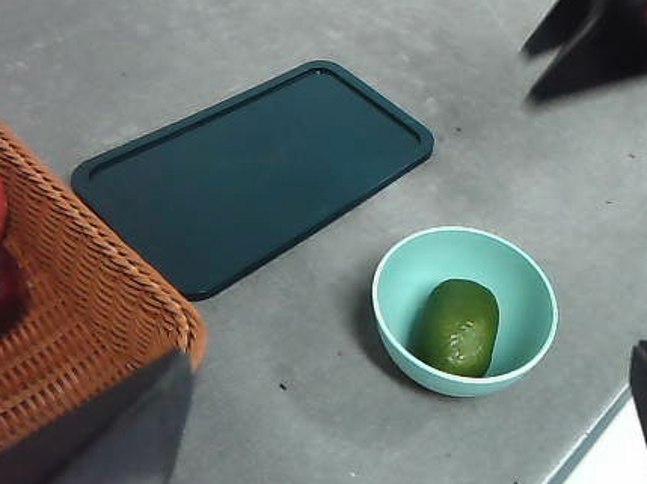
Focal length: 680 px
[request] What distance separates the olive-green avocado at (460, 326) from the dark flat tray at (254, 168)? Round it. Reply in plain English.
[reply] The straight-line distance between the olive-green avocado at (460, 326) and the dark flat tray at (254, 168) is 9 inches.
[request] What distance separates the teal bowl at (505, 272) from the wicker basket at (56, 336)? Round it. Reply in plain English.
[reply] The straight-line distance between the teal bowl at (505, 272) and the wicker basket at (56, 336) is 11 inches.
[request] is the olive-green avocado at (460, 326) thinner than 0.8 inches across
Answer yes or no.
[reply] No.
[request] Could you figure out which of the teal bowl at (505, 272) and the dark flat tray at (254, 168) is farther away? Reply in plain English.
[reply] Given the teal bowl at (505, 272) and the dark flat tray at (254, 168), the farther one from the lens is the dark flat tray.
